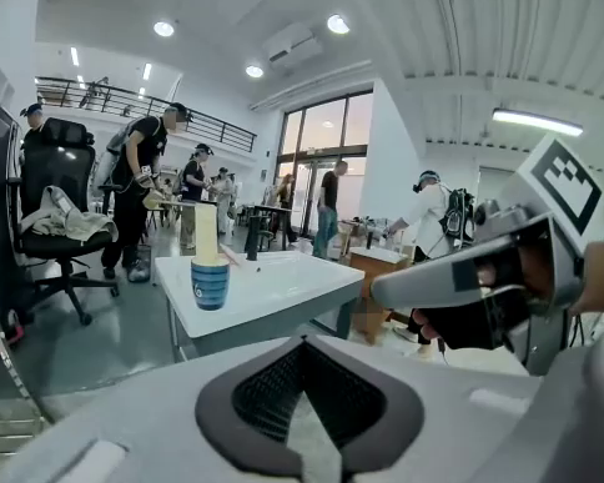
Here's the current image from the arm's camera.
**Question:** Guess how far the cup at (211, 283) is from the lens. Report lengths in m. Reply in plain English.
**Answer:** From where the picture was taken, the cup at (211, 283) is about 0.33 m away.

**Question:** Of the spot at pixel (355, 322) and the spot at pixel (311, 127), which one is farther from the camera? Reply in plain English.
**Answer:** Between the spot at pixel (311, 127) and the spot at pixel (355, 322), the object deeper in the scene is the spot at pixel (311, 127).

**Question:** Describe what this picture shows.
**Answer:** A wide-angle view past a dark gripper shows a bright, high-ceilinged room where several people stand around white tables, with a blue cup on the nearest one and an office chair on the left.

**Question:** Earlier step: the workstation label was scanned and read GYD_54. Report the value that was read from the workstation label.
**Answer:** GYD_54

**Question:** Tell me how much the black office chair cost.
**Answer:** I can't tell what the chair cost from the photo.

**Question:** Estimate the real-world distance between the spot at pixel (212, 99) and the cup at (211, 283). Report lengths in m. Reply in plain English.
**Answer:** A straight line from the spot at pixel (212, 99) to the cup at (211, 283) would be 7.05 m long.

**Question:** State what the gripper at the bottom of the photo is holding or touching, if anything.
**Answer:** The gripper doesn't appear to be holding or touching anything.

